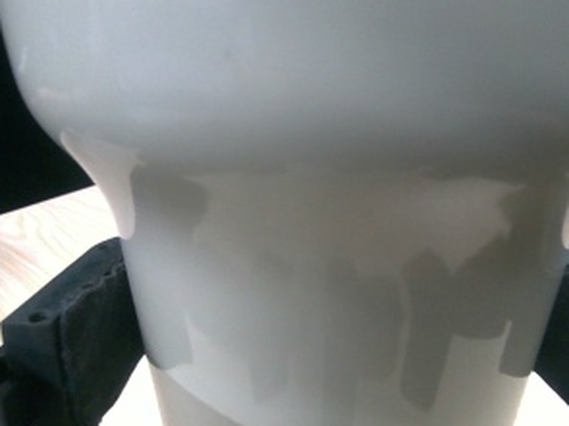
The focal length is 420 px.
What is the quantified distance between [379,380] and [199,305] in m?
0.03

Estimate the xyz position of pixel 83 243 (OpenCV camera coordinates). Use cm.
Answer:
(-19.3, 3.0, 40.4)

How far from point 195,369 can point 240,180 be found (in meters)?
0.04

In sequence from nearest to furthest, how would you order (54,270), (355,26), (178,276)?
(355,26), (178,276), (54,270)

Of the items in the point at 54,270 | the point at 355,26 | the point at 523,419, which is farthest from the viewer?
the point at 54,270

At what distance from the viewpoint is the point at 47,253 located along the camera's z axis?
38.9 centimetres

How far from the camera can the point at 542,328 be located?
0.238 ft

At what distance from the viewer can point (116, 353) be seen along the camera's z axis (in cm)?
7.8

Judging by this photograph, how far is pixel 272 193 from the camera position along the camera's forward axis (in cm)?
4.8

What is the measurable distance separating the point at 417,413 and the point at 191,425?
0.127ft

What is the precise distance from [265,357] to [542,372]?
0.193 feet

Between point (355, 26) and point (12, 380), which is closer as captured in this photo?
point (355, 26)

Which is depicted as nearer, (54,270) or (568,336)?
(568,336)

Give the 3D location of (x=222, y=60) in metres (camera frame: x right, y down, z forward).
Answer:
(-0.006, -0.015, 0.043)

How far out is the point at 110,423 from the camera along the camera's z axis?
0.23m

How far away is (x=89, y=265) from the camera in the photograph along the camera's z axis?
7.9 cm

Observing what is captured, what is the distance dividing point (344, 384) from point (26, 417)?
4.9cm

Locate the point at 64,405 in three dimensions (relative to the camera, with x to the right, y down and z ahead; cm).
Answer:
(-3.5, 3.0, 6.6)

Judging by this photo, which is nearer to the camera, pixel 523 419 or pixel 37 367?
pixel 37 367

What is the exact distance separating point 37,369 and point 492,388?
72 mm

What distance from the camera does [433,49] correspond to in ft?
0.13

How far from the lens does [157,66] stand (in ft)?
0.15

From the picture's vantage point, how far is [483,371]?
0.06m
